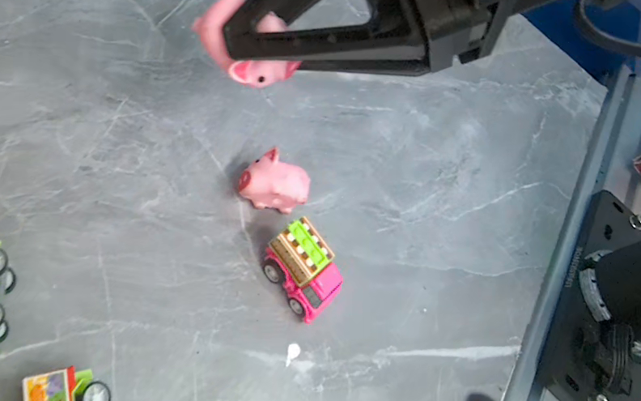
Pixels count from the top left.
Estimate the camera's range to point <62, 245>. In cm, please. I'd say 28.3 centimetres.
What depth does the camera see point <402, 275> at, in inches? Point <402, 275> sits about 15.7 inches away.
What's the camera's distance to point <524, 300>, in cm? The depth is 44.9 centimetres.
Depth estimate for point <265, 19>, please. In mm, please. Point <265, 19> sits about 223 millimetres away.
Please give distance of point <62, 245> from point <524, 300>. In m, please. I get 0.329 metres.
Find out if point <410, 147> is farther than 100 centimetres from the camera nope
